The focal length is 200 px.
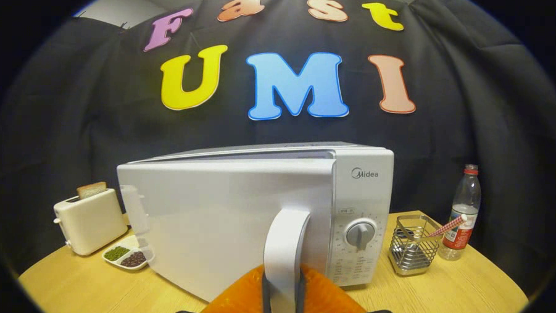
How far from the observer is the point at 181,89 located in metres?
0.71

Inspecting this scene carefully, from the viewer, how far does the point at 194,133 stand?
70.4 centimetres

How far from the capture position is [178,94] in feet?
2.34

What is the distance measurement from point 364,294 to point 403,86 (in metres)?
0.78

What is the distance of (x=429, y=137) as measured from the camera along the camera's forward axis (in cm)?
60.3

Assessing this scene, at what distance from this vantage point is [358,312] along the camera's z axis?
0.06m

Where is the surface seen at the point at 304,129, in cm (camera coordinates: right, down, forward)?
(8.7, -10.5, 66.4)

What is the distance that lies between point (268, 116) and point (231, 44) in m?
0.42

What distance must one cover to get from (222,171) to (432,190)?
78.3 centimetres

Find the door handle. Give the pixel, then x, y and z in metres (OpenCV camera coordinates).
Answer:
[284, 254], at (0.003, 0.061, 0.100)

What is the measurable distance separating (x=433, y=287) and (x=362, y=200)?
23.0 cm

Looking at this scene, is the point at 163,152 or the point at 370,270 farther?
the point at 163,152

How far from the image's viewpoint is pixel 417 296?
6.82 inches

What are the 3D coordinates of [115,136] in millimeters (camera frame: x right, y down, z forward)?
(-757, -150, 717)

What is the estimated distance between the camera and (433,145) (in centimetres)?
59.8

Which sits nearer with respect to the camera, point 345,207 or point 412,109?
point 345,207

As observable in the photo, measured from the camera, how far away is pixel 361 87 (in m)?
0.65

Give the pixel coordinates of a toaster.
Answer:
(90, 221)

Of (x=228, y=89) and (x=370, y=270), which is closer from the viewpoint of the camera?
(x=370, y=270)

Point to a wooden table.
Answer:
(100, 302)
